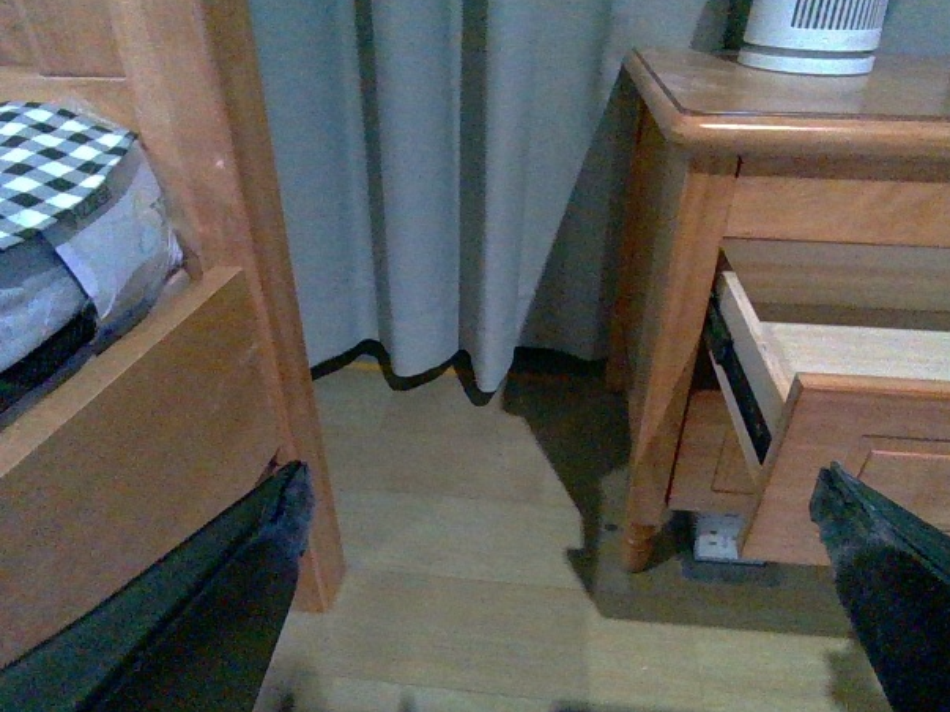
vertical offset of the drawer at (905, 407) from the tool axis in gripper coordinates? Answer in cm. 12.4 down
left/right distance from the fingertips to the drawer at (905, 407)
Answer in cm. 21.1 to the right
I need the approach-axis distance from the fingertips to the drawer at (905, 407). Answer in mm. 203
